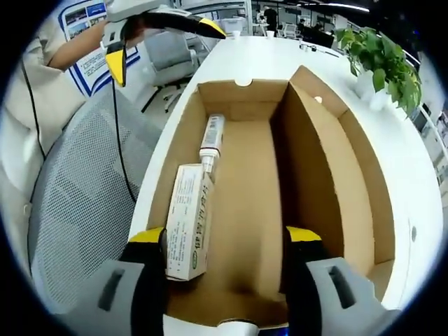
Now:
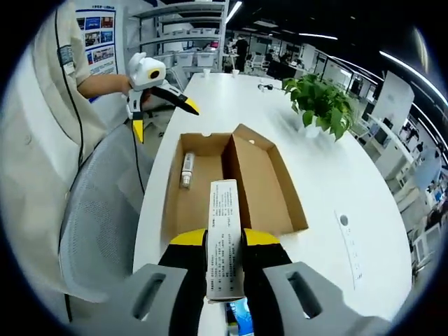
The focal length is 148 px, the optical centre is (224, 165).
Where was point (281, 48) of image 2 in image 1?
[312, 19]
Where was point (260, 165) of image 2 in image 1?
[339, 140]
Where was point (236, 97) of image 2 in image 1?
[277, 55]
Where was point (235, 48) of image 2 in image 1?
[264, 19]
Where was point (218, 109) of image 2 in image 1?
[256, 64]
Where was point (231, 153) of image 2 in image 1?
[289, 112]
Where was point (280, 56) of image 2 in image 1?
[312, 26]
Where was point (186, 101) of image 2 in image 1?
[202, 21]
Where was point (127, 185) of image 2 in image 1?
[116, 174]
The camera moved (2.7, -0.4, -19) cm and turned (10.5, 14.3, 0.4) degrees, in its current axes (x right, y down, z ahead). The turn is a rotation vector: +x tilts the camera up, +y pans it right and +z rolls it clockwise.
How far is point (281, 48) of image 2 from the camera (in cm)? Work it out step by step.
Match in image 1: (312, 19)
Lens distortion: too large to triangulate
Estimated depth ≈ 415.2 cm
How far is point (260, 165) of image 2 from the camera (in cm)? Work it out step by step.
Match in image 1: (339, 140)
Lens distortion: too large to triangulate
Estimated depth ≈ 40.6 cm
